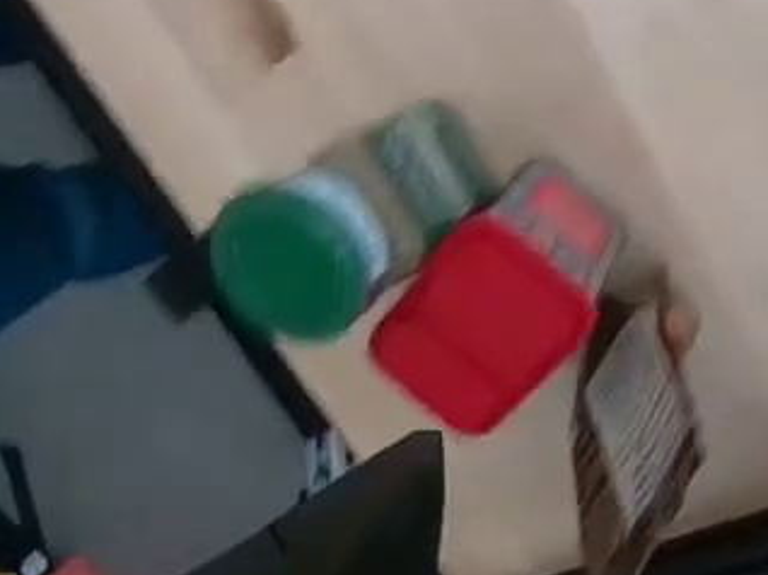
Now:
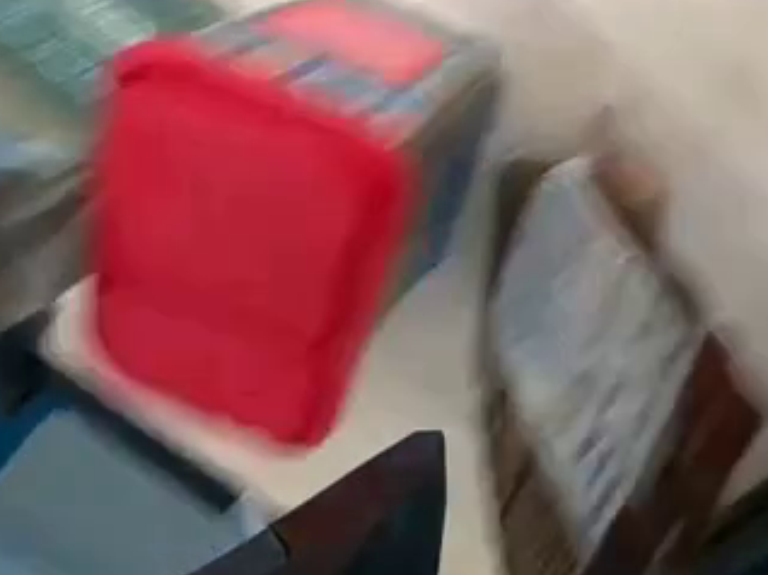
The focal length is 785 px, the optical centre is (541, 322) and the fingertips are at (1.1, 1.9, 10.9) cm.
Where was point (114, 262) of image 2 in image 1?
[413, 309]
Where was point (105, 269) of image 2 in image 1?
[401, 308]
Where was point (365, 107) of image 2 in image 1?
[583, 276]
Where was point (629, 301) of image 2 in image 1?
[666, 399]
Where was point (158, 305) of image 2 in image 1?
[426, 339]
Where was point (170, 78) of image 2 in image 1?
[498, 241]
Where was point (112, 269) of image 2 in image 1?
[409, 311]
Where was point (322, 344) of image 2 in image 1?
[513, 389]
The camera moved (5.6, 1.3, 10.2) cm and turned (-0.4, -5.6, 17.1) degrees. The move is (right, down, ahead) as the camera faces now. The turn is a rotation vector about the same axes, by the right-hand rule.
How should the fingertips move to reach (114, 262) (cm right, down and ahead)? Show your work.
Same point in image 1: (413, 309)
Lens distortion: small
Corrected for the turn = (413, 309) rotated by (0.4, 5.6, -17.1) degrees = (491, 330)
Disparity in x = 491 - 114 = 377 px
Pixels from centre = 491 - 541 = -50 px
Depth = (focal length * move right - pixels from centre * move ahead) / disparity = (785 * 5.6 - (-50) * 10.2) / 377 = (4396 - (-510)) / 377 = 4906 / 377 = 13.0 cm
Right of the camera = (x - centre x) * depth / focal length = (114 - 541) * 13.0 / 785 = -7.1 cm
Down from the camera = (y - centre y) * depth / focal length = (262 - 322) * 13.0 / 785 = -1.0 cm
From the fingertips = (right, down, depth) - fingertips = (-7.1, -1.0, 13.0) - (1.1, 1.9, 10.9) = (-8.2, -2.9, 2.1) cm
Would the fingertips close on that exact spot? no
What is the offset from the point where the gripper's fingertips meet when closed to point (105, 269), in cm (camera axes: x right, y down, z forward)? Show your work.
Same point in image 1: (401, 308)
Lens distortion: small
Corrected for the turn = (401, 308) rotated by (0.4, 5.6, -17.1) degrees = (479, 333)
Disparity in x = 479 - 105 = 374 px
Pixels from centre = 479 - 541 = -62 px
Depth = (focal length * move right - pixels from centre * move ahead) / disparity = (785 * 5.6 - (-62) * 10.2) / 374 = (4396 - (-632.4)) / 374 = 5028.4 / 374 = 13.4 cm
Right of the camera = (x - centre x) * depth / focal length = (105 - 541) * 13.4 / 785 = -7.4 cm
Down from the camera = (y - centre y) * depth / focal length = (269 - 322) * 13.4 / 785 = -0.9 cm
From the fingertips = (right, down, depth) - fingertips = (-7.4, -0.9, 13.4) - (1.1, 1.9, 10.9) = (-8.5, -2.8, 2.5) cm
Would the fingertips close on that exact spot? no
